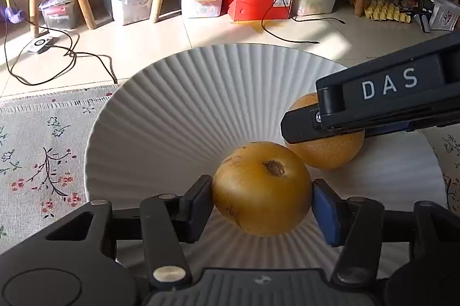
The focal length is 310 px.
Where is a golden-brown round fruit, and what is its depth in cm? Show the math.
Location: (261, 182)
Edge pixels: (225, 157), (303, 219)
Size in pixels = √((303 - 225)² + (219 - 157)²) = 100 px
True size ≈ 4.5 cm
Depth = focal length × true size / size in pixels = 310 × 4.5 / 100 = 13.9 cm
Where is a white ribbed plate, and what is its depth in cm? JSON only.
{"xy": [171, 110], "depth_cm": 19.1}
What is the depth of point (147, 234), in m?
0.075
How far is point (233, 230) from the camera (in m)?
0.153
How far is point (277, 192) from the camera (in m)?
0.129
